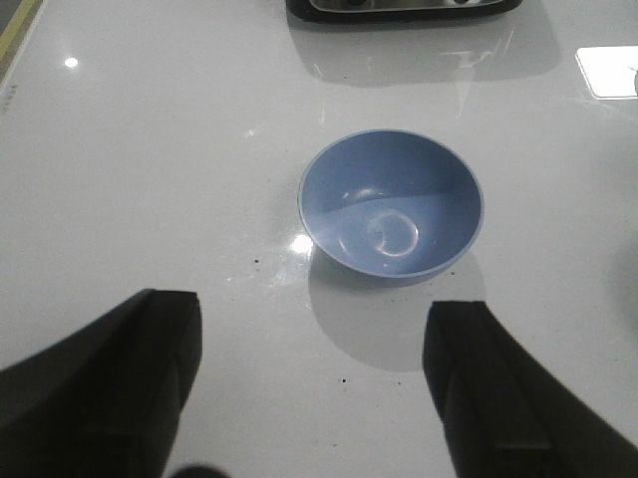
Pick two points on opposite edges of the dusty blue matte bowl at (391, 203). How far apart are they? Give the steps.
Physical size ≈ 13.3 cm
Edge pixels: (303, 175), (476, 232)
Apparent size = √((476 - 303)² + (232 - 175)²) = 182 px
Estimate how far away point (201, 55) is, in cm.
54.4
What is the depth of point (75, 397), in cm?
7.5
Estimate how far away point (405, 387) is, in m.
0.34
